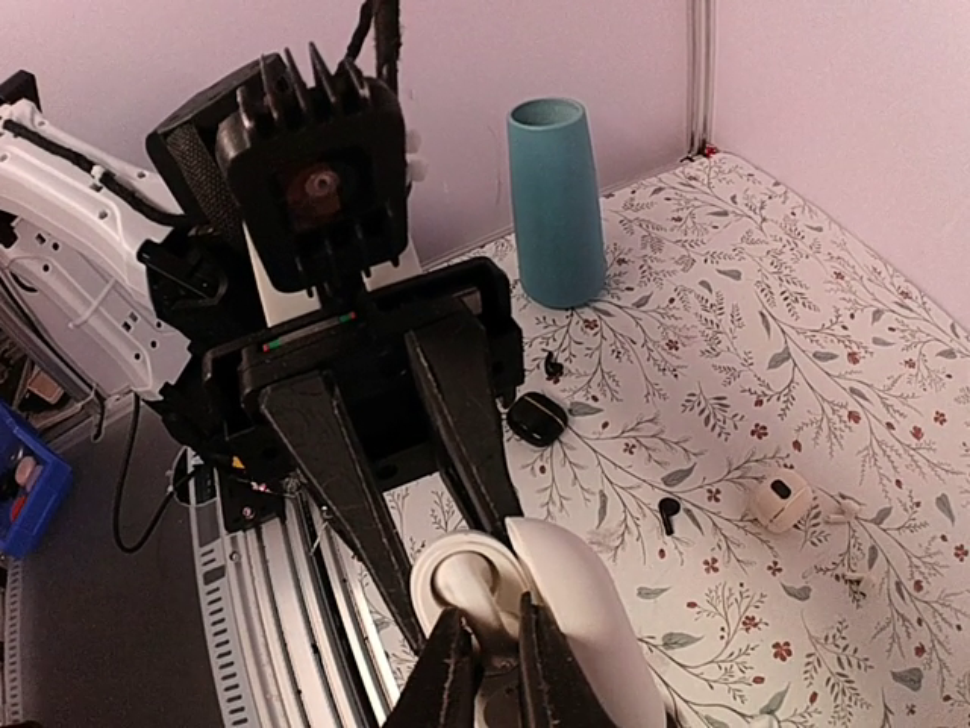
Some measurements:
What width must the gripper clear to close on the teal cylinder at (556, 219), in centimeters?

8.6 cm

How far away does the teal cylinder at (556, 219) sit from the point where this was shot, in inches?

18.6 in

